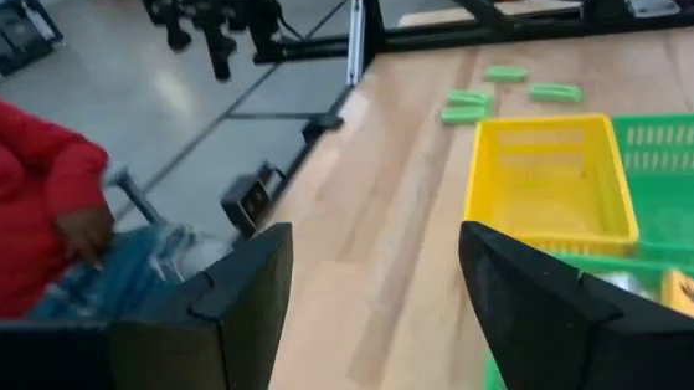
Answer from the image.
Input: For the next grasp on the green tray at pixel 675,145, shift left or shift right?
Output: right
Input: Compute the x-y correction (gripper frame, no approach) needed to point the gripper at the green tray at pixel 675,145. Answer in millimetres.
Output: right 288 mm, down 46 mm
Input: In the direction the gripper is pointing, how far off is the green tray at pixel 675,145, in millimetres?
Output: roughly 239 mm
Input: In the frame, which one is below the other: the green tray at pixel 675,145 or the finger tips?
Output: the finger tips
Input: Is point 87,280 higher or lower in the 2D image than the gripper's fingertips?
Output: lower
